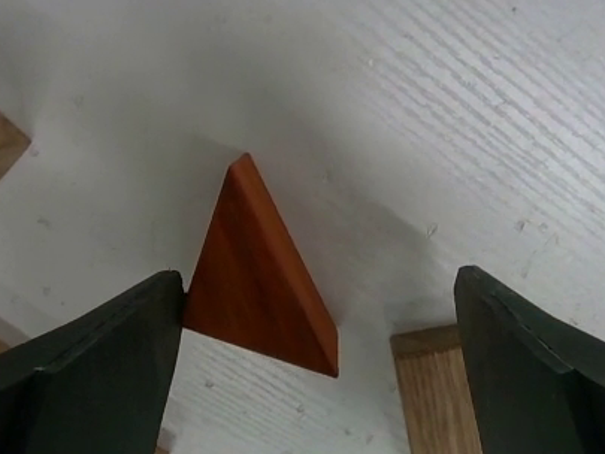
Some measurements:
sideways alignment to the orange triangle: 1.6 cm to the left
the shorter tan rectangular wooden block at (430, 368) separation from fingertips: 4.1 cm
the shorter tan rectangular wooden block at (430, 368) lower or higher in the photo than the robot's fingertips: lower
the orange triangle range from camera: 15.1 cm
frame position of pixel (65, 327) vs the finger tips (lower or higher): lower
